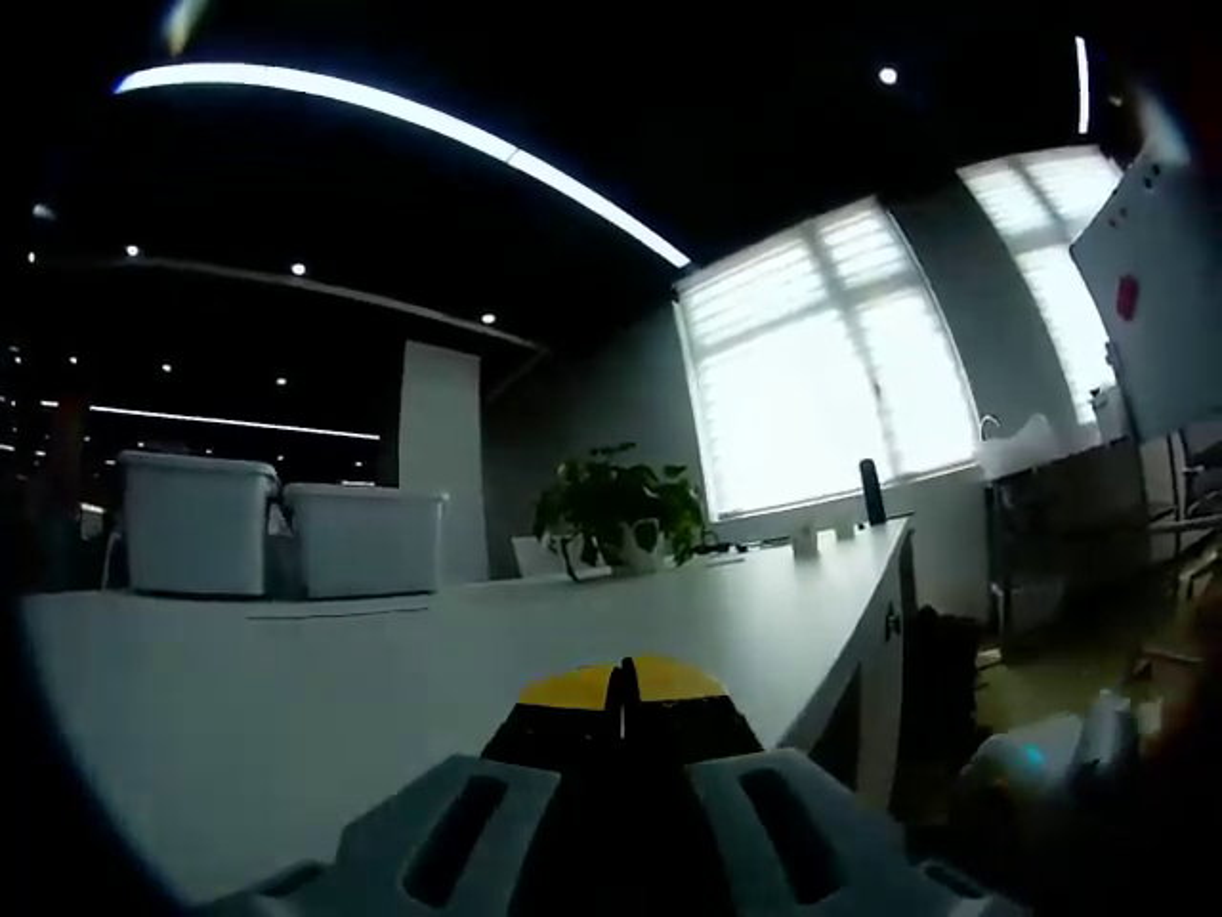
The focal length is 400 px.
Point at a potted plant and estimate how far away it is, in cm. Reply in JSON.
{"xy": [625, 511], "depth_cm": 89.5}
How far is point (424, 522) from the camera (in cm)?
84.0
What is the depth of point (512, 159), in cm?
145.2
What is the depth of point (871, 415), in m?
1.842
